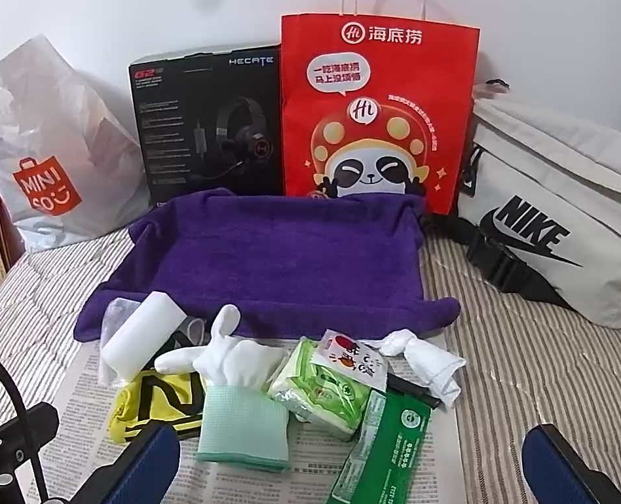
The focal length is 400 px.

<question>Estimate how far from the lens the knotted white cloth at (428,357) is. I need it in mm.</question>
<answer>315 mm</answer>
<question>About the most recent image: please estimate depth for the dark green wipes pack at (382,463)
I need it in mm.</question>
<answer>261 mm</answer>
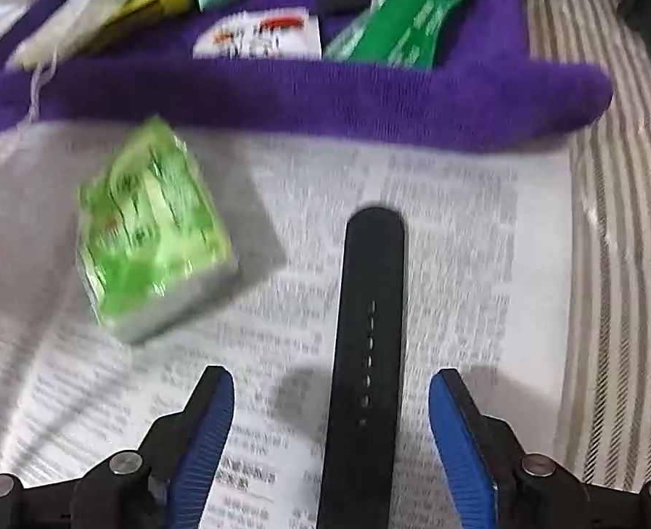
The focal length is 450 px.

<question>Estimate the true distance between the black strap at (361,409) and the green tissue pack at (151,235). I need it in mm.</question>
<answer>89 mm</answer>
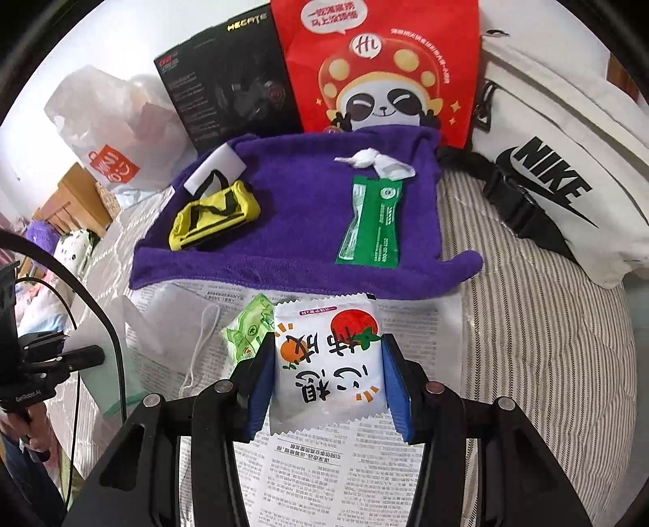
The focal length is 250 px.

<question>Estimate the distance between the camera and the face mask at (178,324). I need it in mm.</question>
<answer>225 mm</answer>
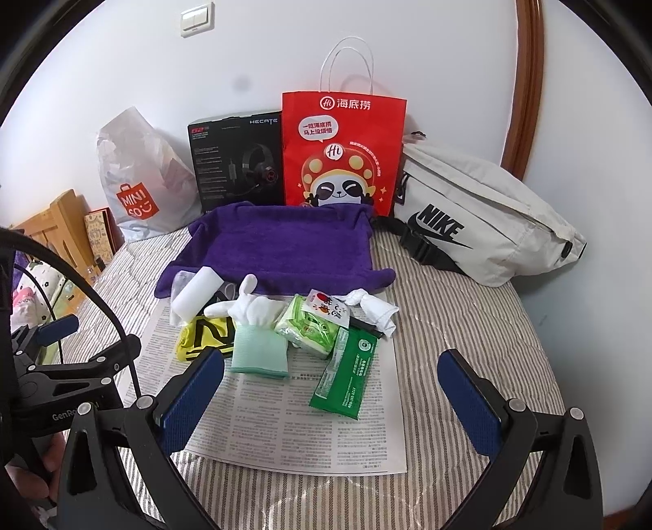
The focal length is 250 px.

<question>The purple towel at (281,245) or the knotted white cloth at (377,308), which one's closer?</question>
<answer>the knotted white cloth</answer>
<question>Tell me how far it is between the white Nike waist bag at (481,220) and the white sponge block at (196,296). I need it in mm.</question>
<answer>456 mm</answer>
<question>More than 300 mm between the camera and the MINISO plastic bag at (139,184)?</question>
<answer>yes</answer>
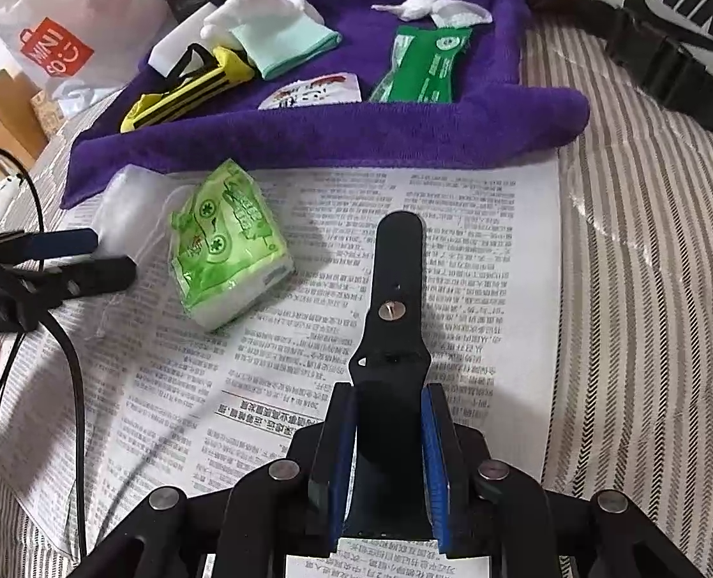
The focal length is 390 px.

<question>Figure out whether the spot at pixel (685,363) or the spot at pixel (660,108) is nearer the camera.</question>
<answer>the spot at pixel (685,363)</answer>
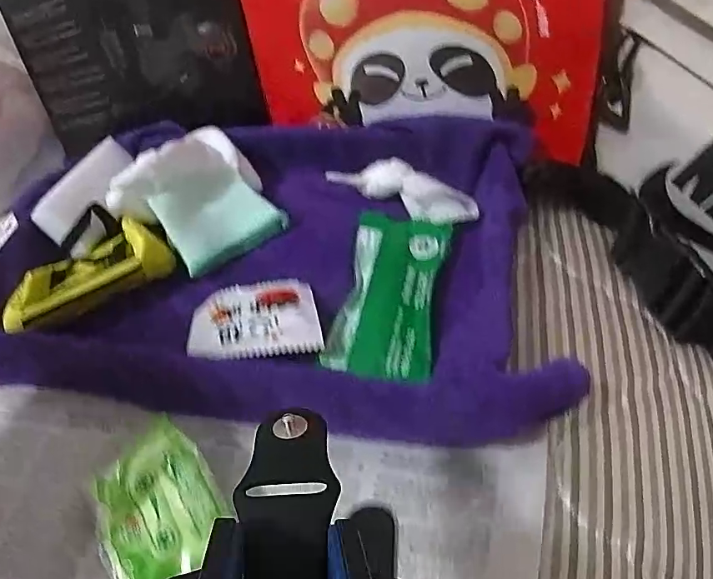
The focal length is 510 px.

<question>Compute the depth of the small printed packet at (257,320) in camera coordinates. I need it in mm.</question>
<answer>250 mm</answer>
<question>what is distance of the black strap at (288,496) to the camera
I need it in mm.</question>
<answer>120 mm</answer>
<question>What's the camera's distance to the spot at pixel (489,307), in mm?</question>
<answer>226 mm</answer>
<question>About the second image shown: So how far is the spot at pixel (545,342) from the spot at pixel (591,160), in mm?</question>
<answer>85 mm</answer>
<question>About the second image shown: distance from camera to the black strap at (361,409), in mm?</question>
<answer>131 mm</answer>
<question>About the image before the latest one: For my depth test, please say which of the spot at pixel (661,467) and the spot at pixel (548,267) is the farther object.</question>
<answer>the spot at pixel (548,267)</answer>
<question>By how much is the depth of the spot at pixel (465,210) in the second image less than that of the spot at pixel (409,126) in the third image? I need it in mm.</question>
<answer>97 mm</answer>
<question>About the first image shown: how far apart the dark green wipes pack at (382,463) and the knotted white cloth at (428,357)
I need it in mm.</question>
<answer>97 mm</answer>
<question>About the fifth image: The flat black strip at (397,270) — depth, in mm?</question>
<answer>159 mm</answer>
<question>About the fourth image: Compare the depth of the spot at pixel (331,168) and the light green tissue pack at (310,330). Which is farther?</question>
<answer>the spot at pixel (331,168)</answer>
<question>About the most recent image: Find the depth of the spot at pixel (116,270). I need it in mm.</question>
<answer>265 mm</answer>
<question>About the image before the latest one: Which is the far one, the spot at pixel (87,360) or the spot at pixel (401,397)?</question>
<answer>the spot at pixel (87,360)</answer>
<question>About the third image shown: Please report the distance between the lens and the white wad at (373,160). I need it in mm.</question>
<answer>276 mm</answer>
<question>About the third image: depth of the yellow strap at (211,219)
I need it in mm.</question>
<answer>247 mm</answer>
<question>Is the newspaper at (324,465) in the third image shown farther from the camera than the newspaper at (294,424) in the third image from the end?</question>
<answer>no</answer>
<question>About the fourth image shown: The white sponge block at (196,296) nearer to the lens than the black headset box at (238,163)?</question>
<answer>yes</answer>
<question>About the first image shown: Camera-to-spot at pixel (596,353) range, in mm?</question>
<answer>344 mm</answer>
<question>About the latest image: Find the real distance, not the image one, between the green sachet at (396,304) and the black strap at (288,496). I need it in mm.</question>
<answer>153 mm</answer>
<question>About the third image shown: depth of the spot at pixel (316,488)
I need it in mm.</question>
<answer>134 mm</answer>
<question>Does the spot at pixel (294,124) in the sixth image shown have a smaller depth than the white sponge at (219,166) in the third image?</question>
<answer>no</answer>
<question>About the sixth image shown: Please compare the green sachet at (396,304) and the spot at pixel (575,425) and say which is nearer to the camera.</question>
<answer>the spot at pixel (575,425)</answer>
